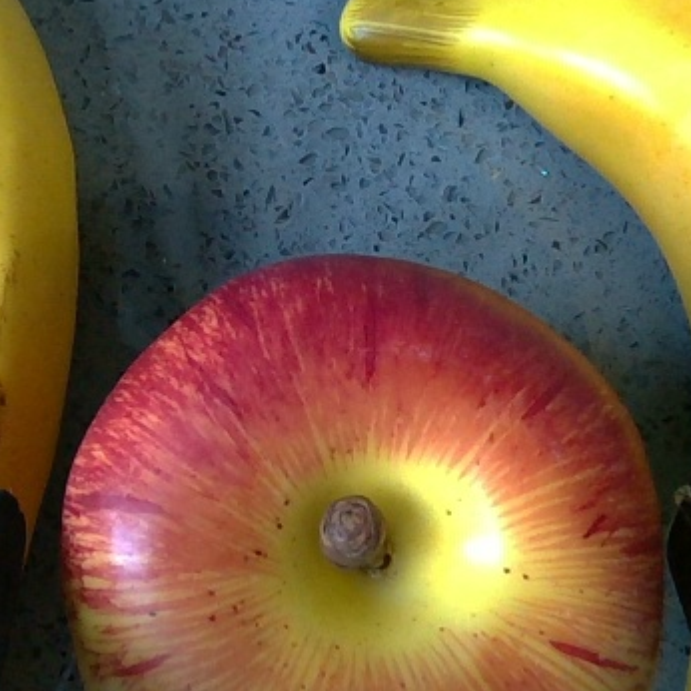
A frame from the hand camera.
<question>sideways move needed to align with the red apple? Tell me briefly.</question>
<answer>0.1 cm right, roughly.</answer>
